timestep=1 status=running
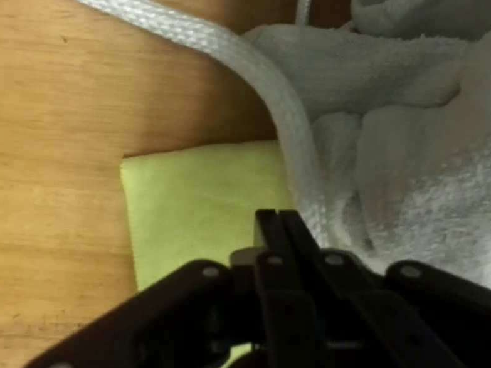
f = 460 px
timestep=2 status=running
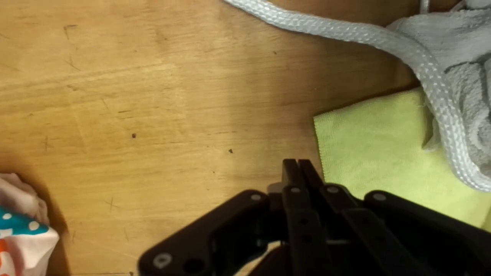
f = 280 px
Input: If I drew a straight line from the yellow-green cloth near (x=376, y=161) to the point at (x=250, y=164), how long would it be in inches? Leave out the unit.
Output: 4.5
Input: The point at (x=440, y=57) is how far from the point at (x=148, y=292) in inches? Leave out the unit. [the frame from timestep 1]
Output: 5.8
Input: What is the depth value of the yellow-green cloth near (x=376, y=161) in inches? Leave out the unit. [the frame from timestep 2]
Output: 10.0
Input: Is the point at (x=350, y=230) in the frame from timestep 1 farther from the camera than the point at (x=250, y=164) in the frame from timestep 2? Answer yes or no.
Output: no
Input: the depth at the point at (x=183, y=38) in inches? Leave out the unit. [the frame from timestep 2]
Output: 9.2
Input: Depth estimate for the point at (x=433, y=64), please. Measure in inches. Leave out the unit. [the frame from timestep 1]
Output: 7.5
